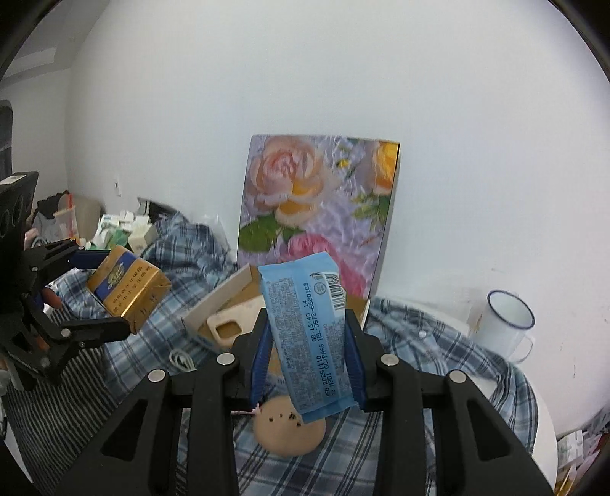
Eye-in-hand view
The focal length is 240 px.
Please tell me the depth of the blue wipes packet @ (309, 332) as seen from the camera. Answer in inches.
Somewhere near 3.9 inches.
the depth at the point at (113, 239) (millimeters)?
422 millimeters or so.
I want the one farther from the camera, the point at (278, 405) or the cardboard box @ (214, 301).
the cardboard box @ (214, 301)
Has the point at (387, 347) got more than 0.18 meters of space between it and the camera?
Yes
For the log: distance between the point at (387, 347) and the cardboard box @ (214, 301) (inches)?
That's roughly 11.2 inches.
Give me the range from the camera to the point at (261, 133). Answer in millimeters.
About 433 millimeters.
